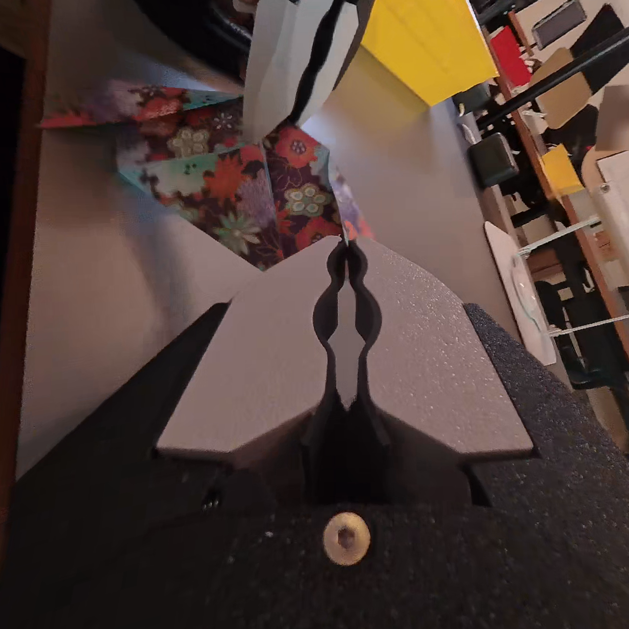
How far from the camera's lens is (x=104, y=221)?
6.37 inches

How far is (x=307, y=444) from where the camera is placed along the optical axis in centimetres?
7.6

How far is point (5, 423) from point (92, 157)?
10.2cm

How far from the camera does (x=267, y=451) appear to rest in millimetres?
70

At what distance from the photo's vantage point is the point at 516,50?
191.9 centimetres

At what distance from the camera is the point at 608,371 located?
1.53 meters

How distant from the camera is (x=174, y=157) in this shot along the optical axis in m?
0.17

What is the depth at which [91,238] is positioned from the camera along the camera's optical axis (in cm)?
15.7

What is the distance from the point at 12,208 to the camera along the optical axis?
14.9 centimetres

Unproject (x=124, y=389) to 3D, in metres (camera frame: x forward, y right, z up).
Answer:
(0.080, -0.035, -0.013)

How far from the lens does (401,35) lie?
15.91 inches

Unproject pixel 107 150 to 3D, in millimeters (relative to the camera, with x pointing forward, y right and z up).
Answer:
(170, -87, 72)

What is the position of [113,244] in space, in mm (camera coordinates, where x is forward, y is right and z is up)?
(162, -78, 30)

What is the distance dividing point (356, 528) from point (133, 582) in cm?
2.7

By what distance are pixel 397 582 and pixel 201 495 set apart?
1.18 inches
